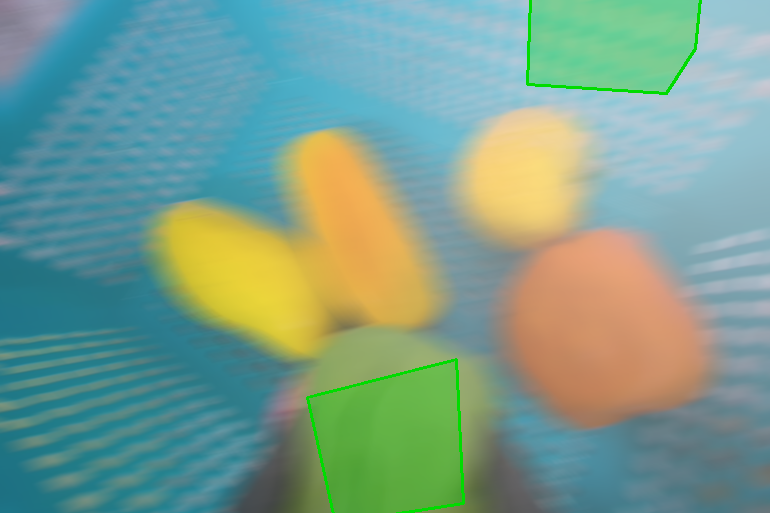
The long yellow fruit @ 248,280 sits seventeen centimetres from the camera.
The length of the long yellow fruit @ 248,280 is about eleven centimetres.
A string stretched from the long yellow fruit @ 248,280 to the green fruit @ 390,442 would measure twelve centimetres.
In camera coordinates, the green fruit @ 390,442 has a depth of eight centimetres.
